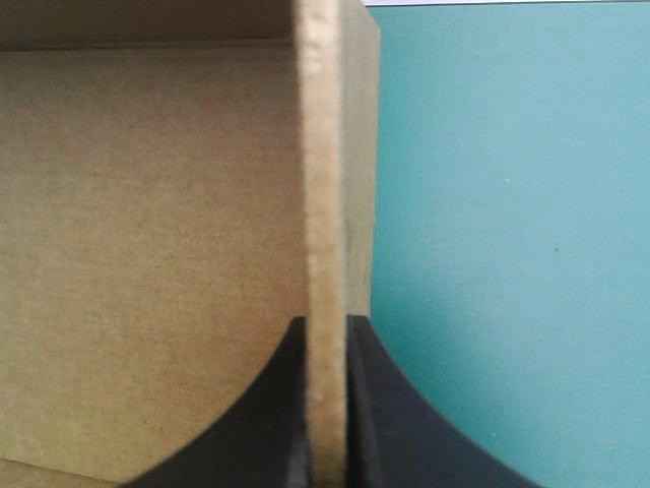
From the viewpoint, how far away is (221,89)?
0.157 metres

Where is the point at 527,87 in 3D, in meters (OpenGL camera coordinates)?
(0.163, 0.106, -0.406)

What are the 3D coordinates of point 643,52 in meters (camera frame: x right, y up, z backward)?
(0.244, 0.129, -0.387)

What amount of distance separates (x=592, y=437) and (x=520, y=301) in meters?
0.093

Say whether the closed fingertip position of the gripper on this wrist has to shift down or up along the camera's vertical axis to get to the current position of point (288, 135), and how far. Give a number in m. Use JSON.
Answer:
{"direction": "up", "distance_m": 0.059}

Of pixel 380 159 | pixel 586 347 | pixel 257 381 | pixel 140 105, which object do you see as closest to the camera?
pixel 257 381

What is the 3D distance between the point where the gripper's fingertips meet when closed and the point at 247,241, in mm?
55

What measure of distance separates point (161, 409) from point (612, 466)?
286 millimetres

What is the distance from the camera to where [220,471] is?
62 mm

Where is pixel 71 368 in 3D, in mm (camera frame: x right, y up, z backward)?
(-86, -50, -173)

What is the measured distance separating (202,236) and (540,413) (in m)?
0.276

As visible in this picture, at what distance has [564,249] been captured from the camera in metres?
0.360

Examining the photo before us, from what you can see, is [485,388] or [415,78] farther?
[415,78]

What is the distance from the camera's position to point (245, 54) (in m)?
0.155

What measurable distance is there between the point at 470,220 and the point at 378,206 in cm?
7.4

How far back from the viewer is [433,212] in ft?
1.300

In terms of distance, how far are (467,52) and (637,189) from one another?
6.82 inches

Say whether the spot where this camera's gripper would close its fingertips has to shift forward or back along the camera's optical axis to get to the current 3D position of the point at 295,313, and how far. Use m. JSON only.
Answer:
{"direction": "forward", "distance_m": 0.045}

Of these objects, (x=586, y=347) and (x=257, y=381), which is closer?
(x=257, y=381)

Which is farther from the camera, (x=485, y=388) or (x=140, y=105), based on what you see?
(x=485, y=388)

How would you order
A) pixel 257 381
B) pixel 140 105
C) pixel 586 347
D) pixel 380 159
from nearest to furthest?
pixel 257 381 < pixel 140 105 < pixel 586 347 < pixel 380 159

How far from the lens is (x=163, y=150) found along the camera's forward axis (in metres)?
0.161

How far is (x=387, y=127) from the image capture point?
1.415 feet

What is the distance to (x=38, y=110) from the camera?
164 mm

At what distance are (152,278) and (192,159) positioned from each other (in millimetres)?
42

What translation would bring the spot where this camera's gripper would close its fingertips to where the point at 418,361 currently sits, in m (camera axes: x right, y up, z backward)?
(0.067, -0.070, -0.242)

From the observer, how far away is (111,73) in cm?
15.9
